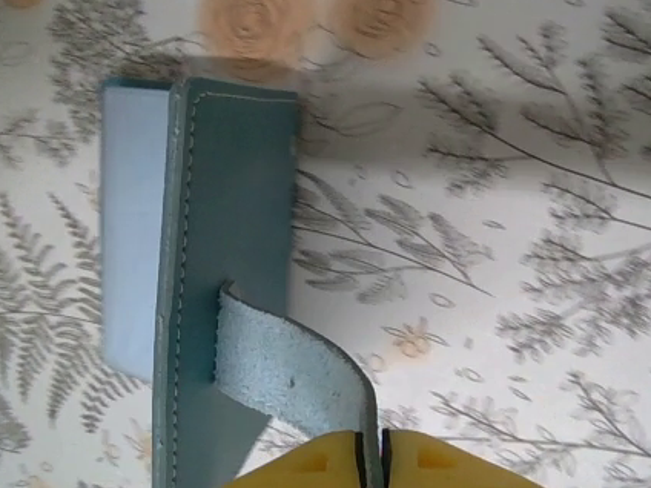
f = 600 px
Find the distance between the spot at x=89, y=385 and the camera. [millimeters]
250
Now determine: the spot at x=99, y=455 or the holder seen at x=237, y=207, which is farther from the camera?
spot at x=99, y=455
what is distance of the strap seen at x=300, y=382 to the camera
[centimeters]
12.1
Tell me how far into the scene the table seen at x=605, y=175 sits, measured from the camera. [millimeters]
147
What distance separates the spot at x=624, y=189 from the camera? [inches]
5.7
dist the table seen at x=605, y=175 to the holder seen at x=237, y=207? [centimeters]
9.3
